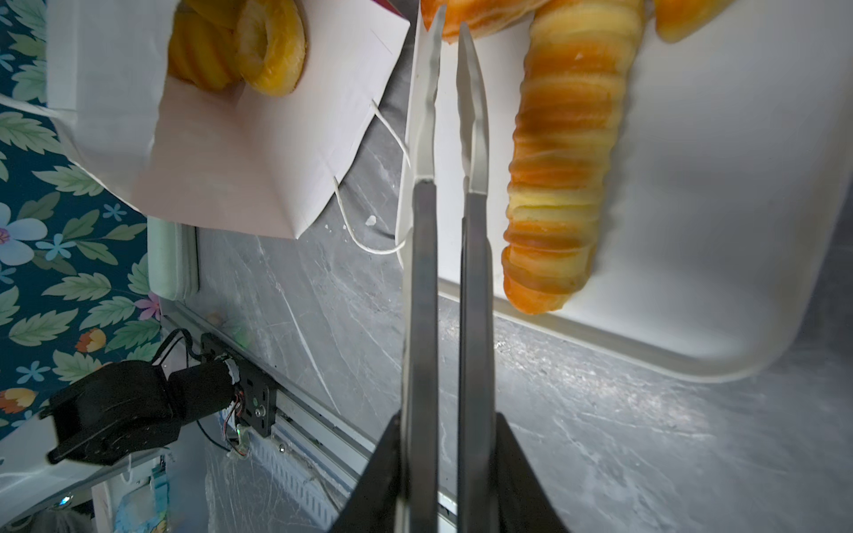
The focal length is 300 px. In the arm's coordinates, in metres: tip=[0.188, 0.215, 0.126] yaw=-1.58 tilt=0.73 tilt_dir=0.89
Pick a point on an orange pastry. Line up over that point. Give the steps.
Orange pastry: at (584, 34)
Spot straight below the gripper: (547, 335)
Error right in the picture: about 0.026 m
Error up in the picture: about 0.146 m
Picture right, in the arm's axes = (cos(yaw), sin(yaw)) = (cos(-1.58), sin(-1.58)) = (-0.009, -1.000)
Picture up, in the arm's axes = (-sin(yaw), cos(yaw)) = (1.000, -0.009)
Move = error right * picture right + error up * picture up = 0.026 * (-0.009, -1.000) + 0.146 * (1.000, -0.009) = (0.146, -0.027) m
New position = tip + move = (0.188, 0.215) + (0.146, -0.027) = (0.334, 0.188) m
Length of the move = sqrt(0.146^2 + (-0.027)^2) = 0.148 m
Lined up before moving (within 0.02 m)? 0.148 >= 0.02, so no
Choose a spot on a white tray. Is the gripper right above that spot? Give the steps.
White tray: at (730, 174)
Spot straight below the gripper: (547, 335)
Error right in the picture: about 0.083 m
Error up in the picture: about 0.085 m
Picture right, in the arm's axes = (cos(yaw), sin(yaw)) = (cos(-1.58), sin(-1.58)) = (-0.009, -1.000)
Picture up, in the arm's axes = (-sin(yaw), cos(yaw)) = (1.000, -0.009)
Move = error right * picture right + error up * picture up = 0.083 * (-0.009, -1.000) + 0.085 * (1.000, -0.009) = (0.084, -0.084) m
New position = tip + move = (0.188, 0.215) + (0.084, -0.084) = (0.272, 0.131) m
Length of the move = sqrt(0.084^2 + (-0.084)^2) = 0.119 m
Lined up (within 0.02 m)? 0.119 >= 0.02, so no
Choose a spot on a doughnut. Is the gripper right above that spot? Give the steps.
Doughnut: at (268, 34)
Spot straight below the gripper: (547, 335)
Error right in the picture: about -0.249 m
Error up in the picture: about 0.242 m
Picture right, in the arm's axes = (cos(yaw), sin(yaw)) = (cos(-1.58), sin(-1.58)) = (-0.009, -1.000)
Picture up, in the arm's axes = (-sin(yaw), cos(yaw)) = (1.000, -0.009)
Move = error right * picture right + error up * picture up = -0.249 * (-0.009, -1.000) + 0.242 * (1.000, -0.009) = (0.244, 0.247) m
New position = tip + move = (0.188, 0.215) + (0.244, 0.247) = (0.432, 0.462) m
Length of the move = sqrt(0.244^2 + 0.247^2) = 0.347 m
Lined up (within 0.02 m)? 0.347 >= 0.02, so no
